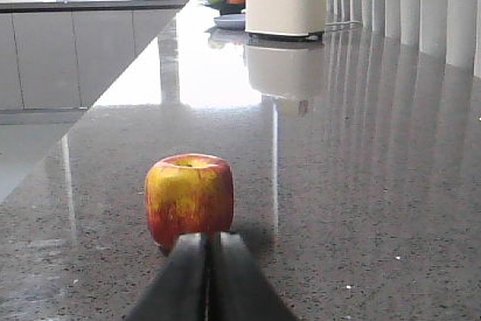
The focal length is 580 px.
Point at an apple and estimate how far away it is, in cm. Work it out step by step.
Pixel: (189, 199)
Opposite edges: (146, 208), (233, 194)
Size in the image = √((233 − 146)² + (208 − 194)²) = 88 px
Physical size ≈ 6.5 cm
Depth = focal length × physical size / size in the image = 580 × 6.5 / 88 = 42.8 cm
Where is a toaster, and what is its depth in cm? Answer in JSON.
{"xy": [284, 7], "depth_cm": 169.9}
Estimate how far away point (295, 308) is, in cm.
35.2
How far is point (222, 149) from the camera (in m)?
0.678
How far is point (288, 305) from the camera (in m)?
0.356
